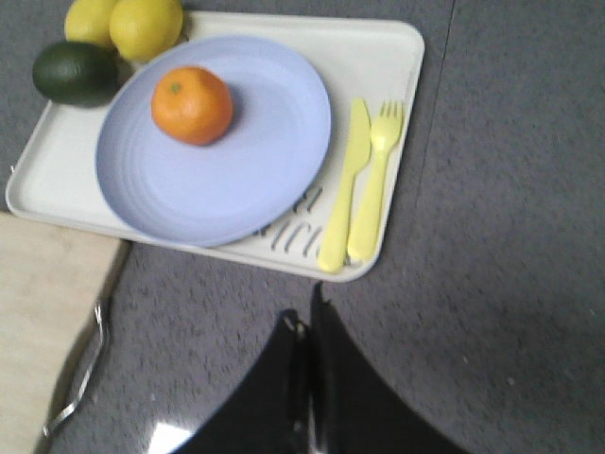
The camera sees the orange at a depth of 39.5 centimeters.
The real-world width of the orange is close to 7.0 centimeters.
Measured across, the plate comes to 22.2 centimeters.
